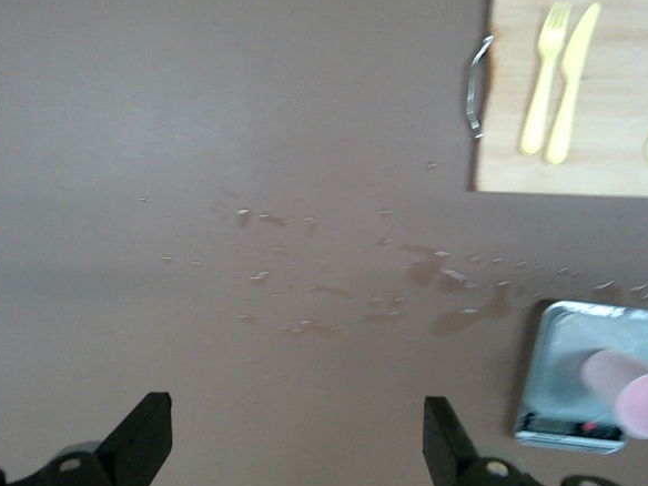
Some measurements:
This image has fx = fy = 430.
1. Does the pink cup at (638, 391) lie on the left-hand or right-hand side of the gripper?
right
2. Along the direction of approach, how far does the pink cup at (638, 391) lie ahead of the tips, in centimetres? Leave out the unit.
27.3
